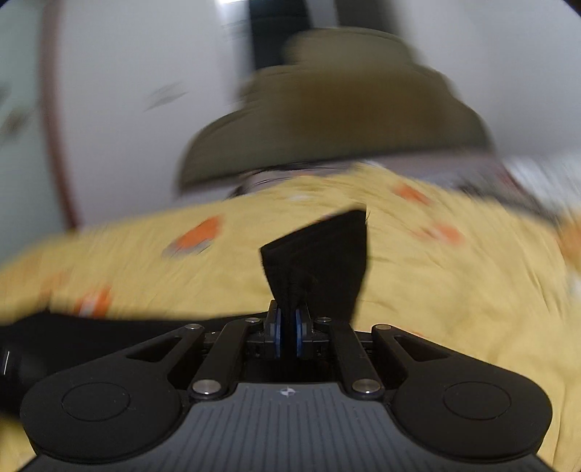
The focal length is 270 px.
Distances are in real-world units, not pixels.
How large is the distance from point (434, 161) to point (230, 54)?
1.187 m

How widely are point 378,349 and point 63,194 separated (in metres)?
1.780

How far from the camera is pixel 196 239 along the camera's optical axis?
49.8 centimetres

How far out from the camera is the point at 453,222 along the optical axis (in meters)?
0.430

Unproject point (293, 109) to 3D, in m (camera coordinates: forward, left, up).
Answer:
(1.284, -0.025, 0.688)

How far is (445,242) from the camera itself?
36.0 cm

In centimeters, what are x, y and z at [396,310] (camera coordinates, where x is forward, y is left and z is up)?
(25.3, -10.8, -6.7)

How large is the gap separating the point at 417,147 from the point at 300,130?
2.476ft

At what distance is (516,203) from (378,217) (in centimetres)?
46.1

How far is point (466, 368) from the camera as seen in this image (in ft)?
0.185

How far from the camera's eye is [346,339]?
82 mm

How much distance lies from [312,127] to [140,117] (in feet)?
3.058

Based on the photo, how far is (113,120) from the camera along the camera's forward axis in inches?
45.72

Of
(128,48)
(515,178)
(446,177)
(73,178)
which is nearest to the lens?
(515,178)

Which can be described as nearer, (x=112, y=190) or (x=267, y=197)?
(x=267, y=197)

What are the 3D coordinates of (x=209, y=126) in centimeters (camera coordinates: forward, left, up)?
(125.6, 39.8, 58.9)

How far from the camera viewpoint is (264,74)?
3.903 ft

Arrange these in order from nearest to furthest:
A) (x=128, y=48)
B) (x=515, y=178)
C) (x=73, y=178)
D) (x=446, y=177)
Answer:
(x=515, y=178), (x=446, y=177), (x=128, y=48), (x=73, y=178)

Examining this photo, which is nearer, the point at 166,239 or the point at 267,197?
the point at 166,239

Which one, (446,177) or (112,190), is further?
(112,190)

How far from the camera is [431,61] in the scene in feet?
4.307

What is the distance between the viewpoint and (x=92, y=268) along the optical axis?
441mm

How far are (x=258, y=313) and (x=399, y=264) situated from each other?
182mm
